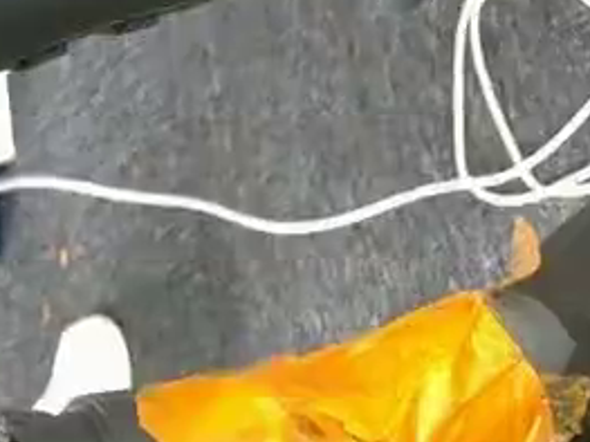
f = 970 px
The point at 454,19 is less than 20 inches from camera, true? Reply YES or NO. NO
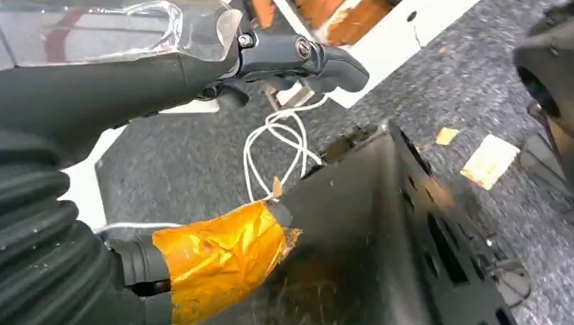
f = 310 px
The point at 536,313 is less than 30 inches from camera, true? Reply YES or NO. YES
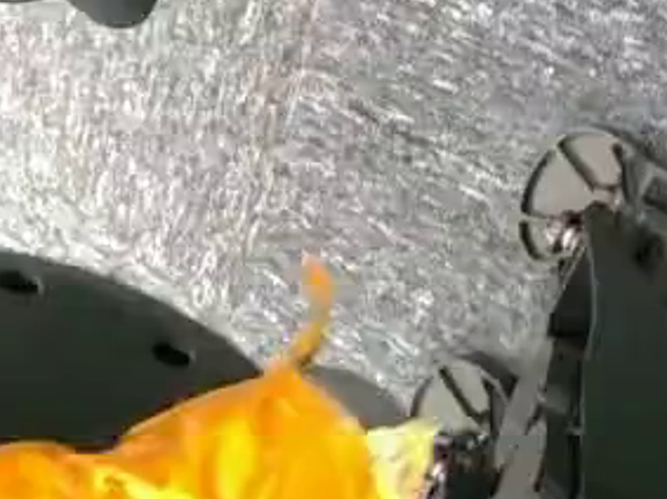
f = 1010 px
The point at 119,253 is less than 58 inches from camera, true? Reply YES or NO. YES
